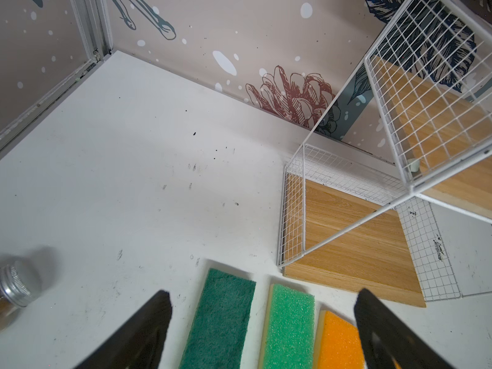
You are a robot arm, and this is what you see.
Tap the metal cap at (20,283) on its side farthest from the orange sponge at (337,343). Does it scoot left or right as the camera sees it?
right
A vertical partition drawn in the image halfway between the light green sponge at (288,329) and the metal cap at (20,283) splits the picture in two. Which part holds the light green sponge at (288,329): left or right?
right
To slide the orange sponge at (337,343) horizontally in the image until it touches the dark green sponge at (220,320), which way does the orange sponge at (337,343) move, left or right?
left
